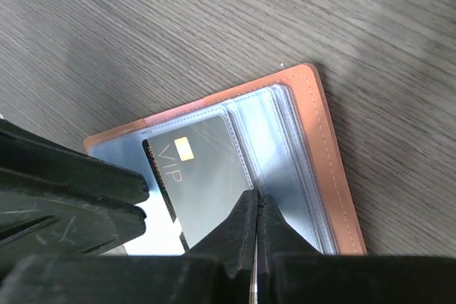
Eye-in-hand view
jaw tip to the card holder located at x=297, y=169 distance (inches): 1.0
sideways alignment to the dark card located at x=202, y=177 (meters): 0.027 left
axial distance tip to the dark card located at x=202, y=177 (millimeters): 15
